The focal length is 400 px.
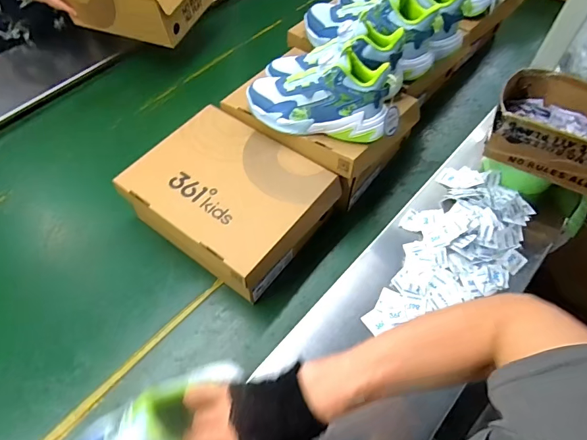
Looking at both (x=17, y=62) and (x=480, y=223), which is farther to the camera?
(x=17, y=62)

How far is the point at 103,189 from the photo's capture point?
0.824 metres

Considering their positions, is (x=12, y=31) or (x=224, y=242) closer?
(x=224, y=242)

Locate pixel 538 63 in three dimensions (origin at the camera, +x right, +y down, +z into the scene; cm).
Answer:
(45.4, -29.0, 75.8)

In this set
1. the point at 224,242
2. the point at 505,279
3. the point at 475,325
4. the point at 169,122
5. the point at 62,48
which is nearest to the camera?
the point at 475,325

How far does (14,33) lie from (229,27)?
1.850ft

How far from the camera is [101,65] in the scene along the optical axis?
39.23 inches

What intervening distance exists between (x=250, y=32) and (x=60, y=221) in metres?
0.712

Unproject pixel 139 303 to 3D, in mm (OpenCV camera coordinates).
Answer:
(-264, 143, 669)

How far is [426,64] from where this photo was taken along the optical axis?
77.0cm

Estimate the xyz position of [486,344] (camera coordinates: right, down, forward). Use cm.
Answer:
(15.2, 9.9, 31.8)

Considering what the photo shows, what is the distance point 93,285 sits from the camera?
2.254 ft

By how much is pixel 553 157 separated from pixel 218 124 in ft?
1.927

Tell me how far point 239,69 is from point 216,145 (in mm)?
417

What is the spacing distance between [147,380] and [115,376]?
0.053 m

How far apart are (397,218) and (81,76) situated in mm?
823

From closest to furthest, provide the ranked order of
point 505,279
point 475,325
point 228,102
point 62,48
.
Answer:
1. point 475,325
2. point 505,279
3. point 228,102
4. point 62,48

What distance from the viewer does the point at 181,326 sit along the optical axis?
0.650 metres

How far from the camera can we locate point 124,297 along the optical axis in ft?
2.209

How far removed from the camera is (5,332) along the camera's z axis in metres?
0.621

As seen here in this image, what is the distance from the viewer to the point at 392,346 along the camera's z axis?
347 mm

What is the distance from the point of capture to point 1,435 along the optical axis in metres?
0.552

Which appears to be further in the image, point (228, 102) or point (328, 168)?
point (228, 102)
